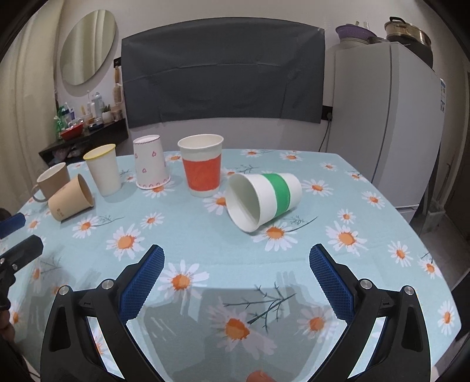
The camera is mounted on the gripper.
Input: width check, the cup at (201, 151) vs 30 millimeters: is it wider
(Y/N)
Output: Y
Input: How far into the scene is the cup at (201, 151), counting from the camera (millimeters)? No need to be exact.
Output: 244
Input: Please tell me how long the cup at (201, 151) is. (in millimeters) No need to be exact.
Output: 109
